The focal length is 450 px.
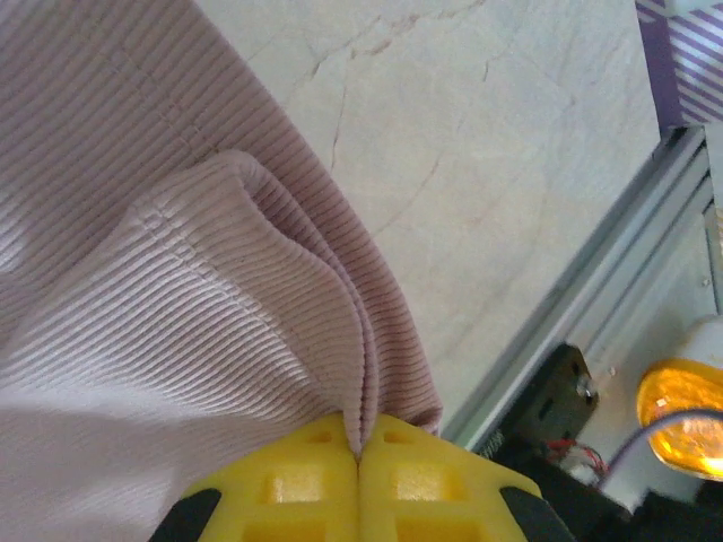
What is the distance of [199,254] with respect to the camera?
3.78 inches

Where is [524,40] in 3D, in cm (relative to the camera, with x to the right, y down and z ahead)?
(8.4, -11.6, 21.8)

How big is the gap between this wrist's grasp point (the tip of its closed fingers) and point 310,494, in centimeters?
2.3

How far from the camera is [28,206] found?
105 millimetres

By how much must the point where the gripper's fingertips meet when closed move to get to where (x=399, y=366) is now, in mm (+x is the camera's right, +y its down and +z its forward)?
(10, -13, 13)

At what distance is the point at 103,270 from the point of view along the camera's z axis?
9.4cm

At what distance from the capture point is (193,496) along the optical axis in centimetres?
6.1

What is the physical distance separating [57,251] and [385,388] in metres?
0.088

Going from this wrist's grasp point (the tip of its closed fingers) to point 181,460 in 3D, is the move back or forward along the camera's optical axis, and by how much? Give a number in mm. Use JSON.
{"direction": "forward", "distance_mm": 40}

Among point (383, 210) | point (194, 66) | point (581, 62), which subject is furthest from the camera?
point (581, 62)

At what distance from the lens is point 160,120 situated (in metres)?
0.104

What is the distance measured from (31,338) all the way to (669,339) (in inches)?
17.52

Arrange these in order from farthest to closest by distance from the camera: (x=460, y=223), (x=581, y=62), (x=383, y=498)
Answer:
(x=581, y=62) > (x=460, y=223) > (x=383, y=498)

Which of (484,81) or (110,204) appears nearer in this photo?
(110,204)

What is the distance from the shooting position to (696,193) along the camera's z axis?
36.3 cm

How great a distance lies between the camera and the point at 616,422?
35.0 cm

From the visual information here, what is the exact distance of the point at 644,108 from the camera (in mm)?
293

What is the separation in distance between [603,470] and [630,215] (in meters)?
0.185

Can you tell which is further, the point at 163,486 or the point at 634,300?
the point at 634,300

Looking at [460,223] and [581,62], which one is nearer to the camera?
[460,223]

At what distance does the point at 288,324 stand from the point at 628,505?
1.423 feet

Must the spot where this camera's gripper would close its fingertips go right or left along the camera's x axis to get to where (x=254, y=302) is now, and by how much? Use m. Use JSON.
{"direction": "left", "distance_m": 0.024}

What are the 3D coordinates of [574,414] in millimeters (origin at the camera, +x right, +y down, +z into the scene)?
(148, 96, 297)

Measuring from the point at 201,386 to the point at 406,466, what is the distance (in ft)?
0.206

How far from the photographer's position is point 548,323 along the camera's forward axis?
27.7 cm

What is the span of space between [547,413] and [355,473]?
251mm

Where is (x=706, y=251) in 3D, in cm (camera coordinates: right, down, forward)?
(31.4, -1.9, 39.1)
